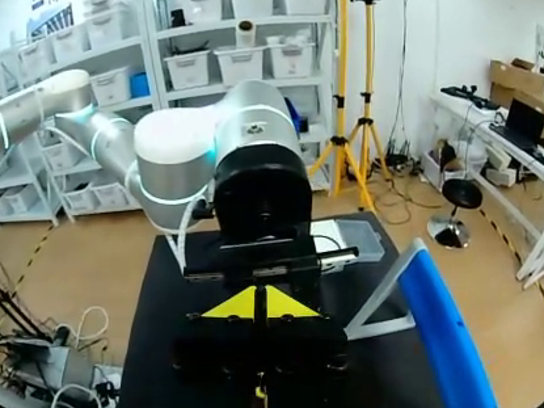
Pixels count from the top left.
Is the surface at (400, 236) at a shallower depth than the surface at (431, 122)? Answer yes or no. yes
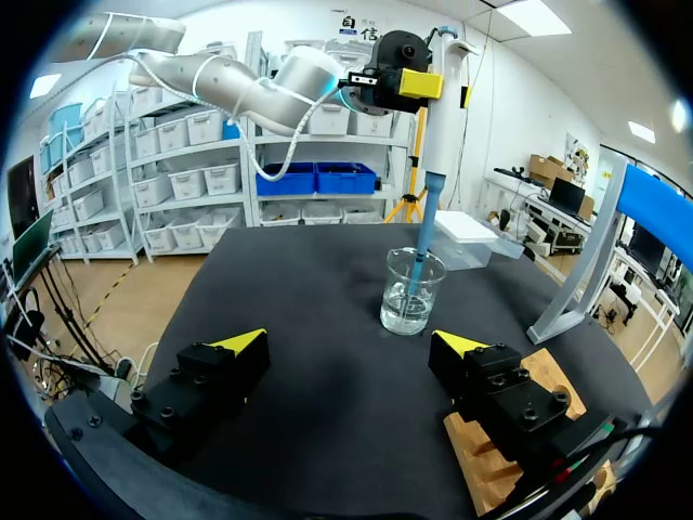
Is the surface at (259, 128) at a shallower depth than the surface at (485, 151)? Answer yes or no. yes
